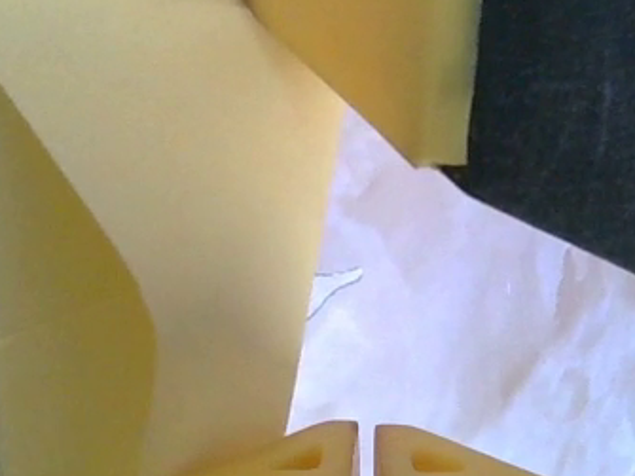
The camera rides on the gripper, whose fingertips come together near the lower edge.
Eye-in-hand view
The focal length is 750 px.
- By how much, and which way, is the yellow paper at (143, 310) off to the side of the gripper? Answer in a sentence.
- The arm's lateral step to align the jaws with the yellow paper at (143, 310) is 2.6 cm to the left.
